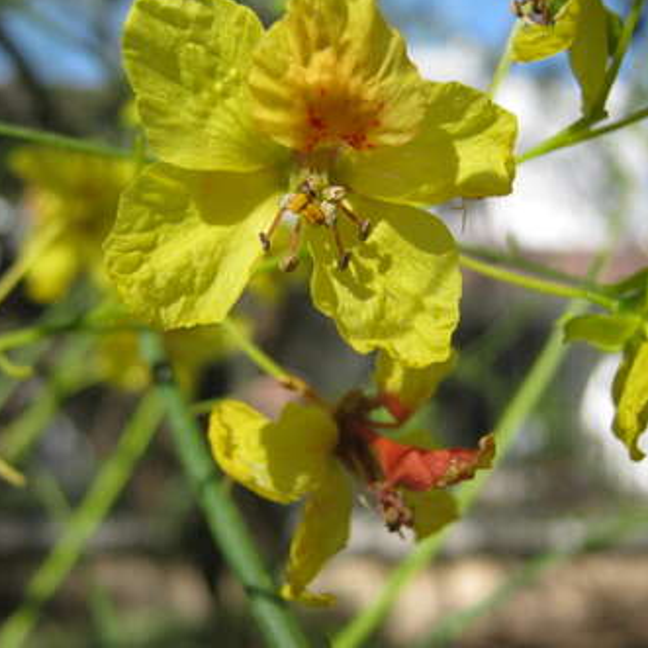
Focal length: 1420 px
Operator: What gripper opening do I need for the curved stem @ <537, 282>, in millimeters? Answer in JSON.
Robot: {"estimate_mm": 1}
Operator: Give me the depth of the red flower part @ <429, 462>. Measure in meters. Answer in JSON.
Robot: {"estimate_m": 0.111}
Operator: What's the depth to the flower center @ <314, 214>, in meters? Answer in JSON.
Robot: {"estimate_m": 0.108}
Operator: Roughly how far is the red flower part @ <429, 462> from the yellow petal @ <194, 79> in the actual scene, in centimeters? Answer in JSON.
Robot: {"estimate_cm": 3.5}
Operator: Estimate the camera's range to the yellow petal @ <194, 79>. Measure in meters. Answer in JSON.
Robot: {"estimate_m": 0.104}
